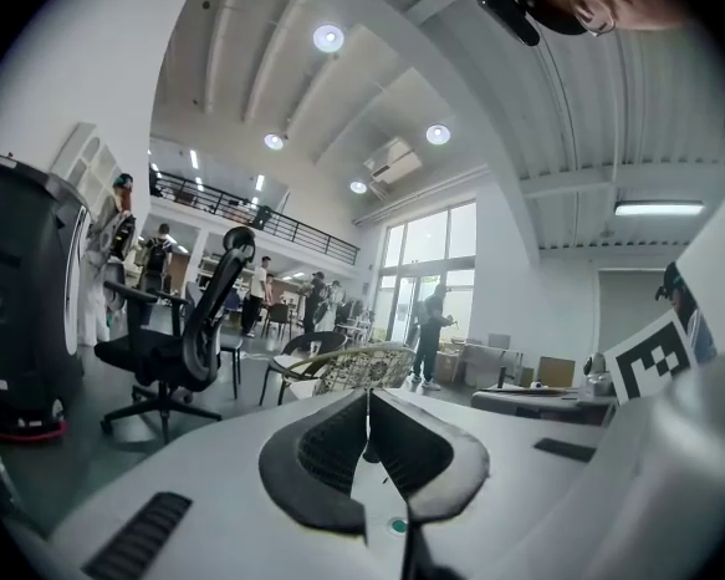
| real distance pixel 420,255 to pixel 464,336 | 2.58 metres |
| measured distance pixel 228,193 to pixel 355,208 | 4.21 metres |
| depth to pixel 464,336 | 3.64 metres |
